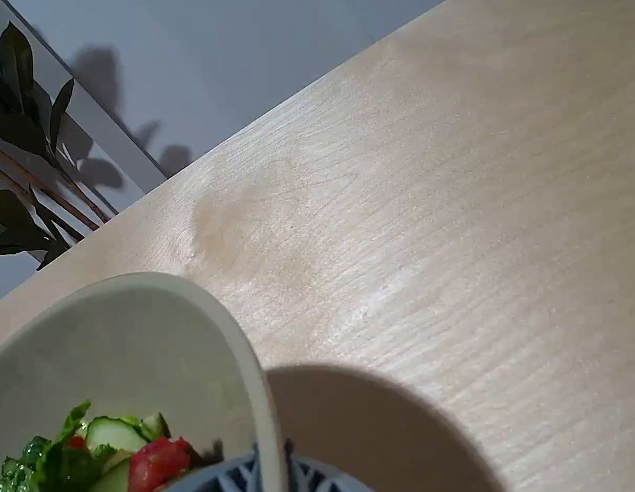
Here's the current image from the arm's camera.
farther of the spot at [579, 455] and the spot at [477, 332] - The spot at [477, 332]
farther of the spot at [278, 339] and the spot at [297, 72] - The spot at [297, 72]
farther of the spot at [485, 479] and the spot at [331, 263] - The spot at [331, 263]
measured depth of the spot at [53, 137] - 59.1 inches
